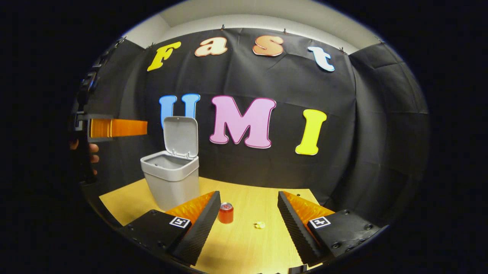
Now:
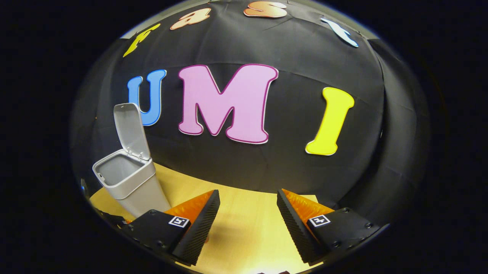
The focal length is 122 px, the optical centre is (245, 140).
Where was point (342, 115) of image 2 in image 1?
[318, 127]
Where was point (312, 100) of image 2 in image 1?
[297, 119]
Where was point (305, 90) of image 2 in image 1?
[292, 113]
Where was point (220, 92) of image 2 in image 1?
[241, 116]
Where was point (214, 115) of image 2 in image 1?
[237, 130]
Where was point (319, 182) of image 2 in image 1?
[309, 176]
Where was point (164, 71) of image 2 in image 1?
[198, 96]
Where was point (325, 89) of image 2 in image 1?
[305, 111]
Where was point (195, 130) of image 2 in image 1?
[223, 140]
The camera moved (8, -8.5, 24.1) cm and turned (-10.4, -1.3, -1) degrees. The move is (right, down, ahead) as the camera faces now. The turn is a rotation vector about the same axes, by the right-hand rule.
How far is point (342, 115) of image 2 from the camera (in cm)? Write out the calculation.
In image 1: (318, 127)
Lens distortion: too large to triangulate
Estimated depth ≈ 34.2 cm
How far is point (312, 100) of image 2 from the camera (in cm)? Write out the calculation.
In image 1: (297, 119)
Lens distortion: too large to triangulate
Estimated depth ≈ 34.3 cm
